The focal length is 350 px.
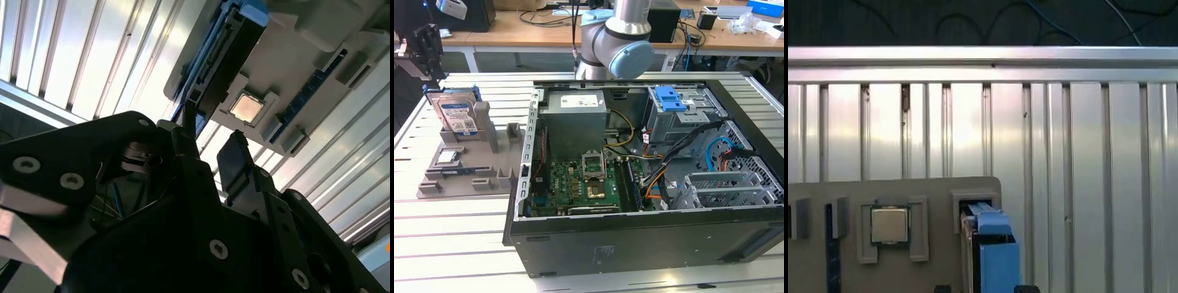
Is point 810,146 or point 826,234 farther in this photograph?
point 810,146

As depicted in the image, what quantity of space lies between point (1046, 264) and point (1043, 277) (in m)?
0.01

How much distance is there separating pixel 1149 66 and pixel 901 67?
252 mm

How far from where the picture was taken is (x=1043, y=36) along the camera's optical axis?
124.2 centimetres

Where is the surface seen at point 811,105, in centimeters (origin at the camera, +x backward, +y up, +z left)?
(-32.8, 4.0, 16.7)

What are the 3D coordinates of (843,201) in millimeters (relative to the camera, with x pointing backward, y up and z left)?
(-308, -50, 128)

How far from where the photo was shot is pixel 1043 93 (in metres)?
0.35

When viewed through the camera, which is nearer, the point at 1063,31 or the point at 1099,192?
the point at 1099,192

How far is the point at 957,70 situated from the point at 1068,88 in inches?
4.50

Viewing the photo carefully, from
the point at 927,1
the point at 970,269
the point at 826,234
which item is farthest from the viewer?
the point at 927,1

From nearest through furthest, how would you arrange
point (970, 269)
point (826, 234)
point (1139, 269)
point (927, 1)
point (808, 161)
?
1. point (970, 269)
2. point (826, 234)
3. point (808, 161)
4. point (1139, 269)
5. point (927, 1)

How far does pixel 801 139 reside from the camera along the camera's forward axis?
325 mm

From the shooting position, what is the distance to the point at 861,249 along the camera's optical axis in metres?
0.30

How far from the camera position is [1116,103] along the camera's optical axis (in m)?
0.36

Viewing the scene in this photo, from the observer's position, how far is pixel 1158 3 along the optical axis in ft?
4.27

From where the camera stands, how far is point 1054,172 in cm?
34.6

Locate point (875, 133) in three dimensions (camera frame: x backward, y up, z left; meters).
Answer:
(-0.331, 0.013, 0.104)

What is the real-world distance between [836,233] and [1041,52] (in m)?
0.26

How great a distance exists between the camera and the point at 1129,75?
1.182ft

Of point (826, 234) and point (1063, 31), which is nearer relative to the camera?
point (826, 234)

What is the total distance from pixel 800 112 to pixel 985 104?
182 millimetres

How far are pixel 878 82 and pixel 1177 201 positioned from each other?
1.056 feet

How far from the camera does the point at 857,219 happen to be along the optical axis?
0.30 m
